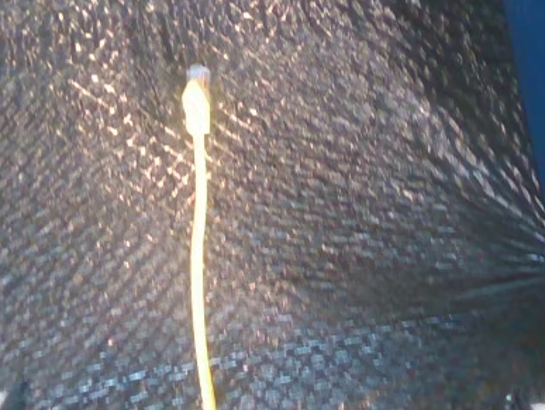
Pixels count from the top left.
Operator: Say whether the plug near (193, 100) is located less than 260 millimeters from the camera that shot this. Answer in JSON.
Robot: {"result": false}
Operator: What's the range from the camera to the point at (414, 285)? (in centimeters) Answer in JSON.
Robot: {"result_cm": 45.0}
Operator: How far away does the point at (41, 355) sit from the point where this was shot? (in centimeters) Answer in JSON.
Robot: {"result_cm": 42.4}
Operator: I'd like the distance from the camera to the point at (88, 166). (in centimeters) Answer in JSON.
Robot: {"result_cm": 45.1}
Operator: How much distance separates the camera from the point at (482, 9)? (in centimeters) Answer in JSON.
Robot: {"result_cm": 49.6}
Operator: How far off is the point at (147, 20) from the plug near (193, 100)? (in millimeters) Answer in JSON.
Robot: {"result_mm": 54}
